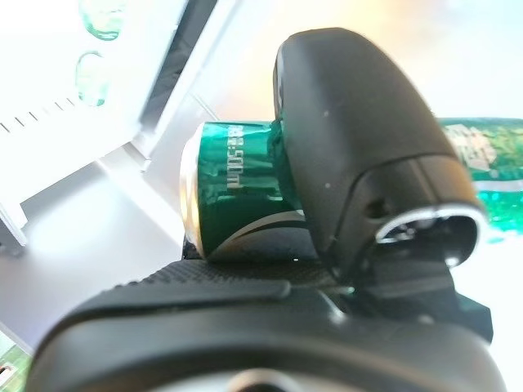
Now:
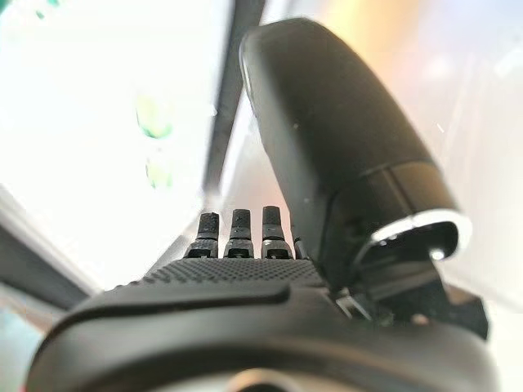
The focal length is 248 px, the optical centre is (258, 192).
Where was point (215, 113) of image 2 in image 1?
[174, 26]
